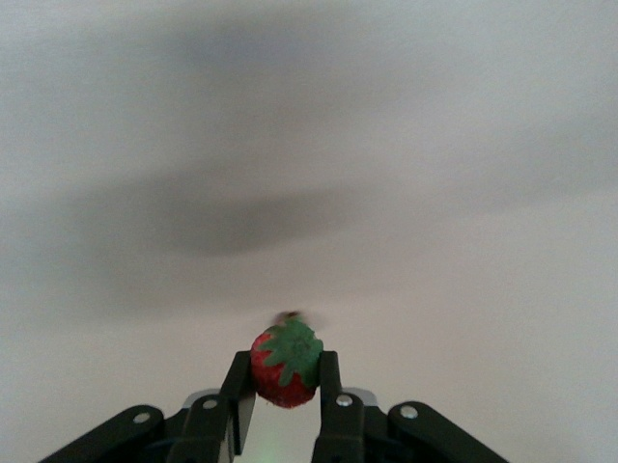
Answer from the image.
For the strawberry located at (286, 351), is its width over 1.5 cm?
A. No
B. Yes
B.
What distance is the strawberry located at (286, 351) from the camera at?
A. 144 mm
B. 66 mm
A.
